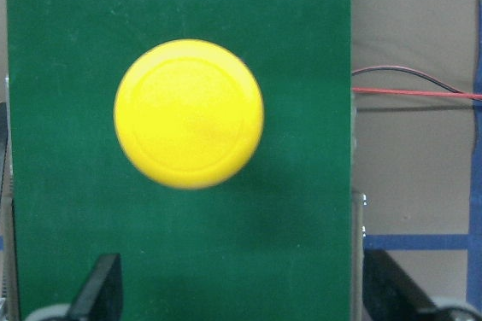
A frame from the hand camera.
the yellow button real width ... 52 millimetres
